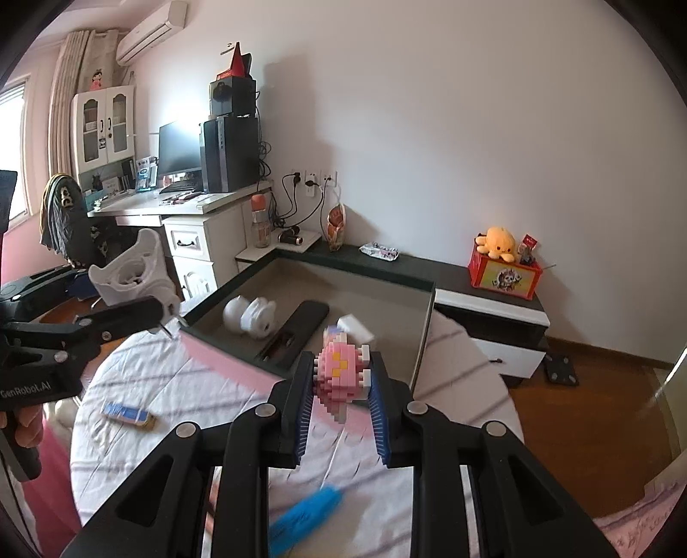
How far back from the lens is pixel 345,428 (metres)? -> Its depth is about 0.241 metres.
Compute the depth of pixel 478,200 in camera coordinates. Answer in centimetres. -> About 108.1 centimetres.
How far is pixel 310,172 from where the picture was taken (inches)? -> Its depth is about 50.3 inches.
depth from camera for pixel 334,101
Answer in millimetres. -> Looks like 1045 millimetres.
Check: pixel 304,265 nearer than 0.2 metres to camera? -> no
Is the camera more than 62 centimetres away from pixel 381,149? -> yes
